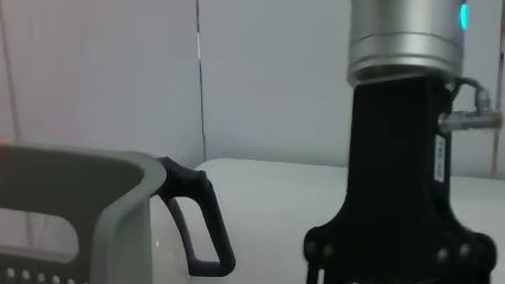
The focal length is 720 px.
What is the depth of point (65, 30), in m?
0.652
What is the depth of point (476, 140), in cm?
88.4
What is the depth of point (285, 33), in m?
0.914
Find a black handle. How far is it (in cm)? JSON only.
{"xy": [183, 181], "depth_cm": 57.2}
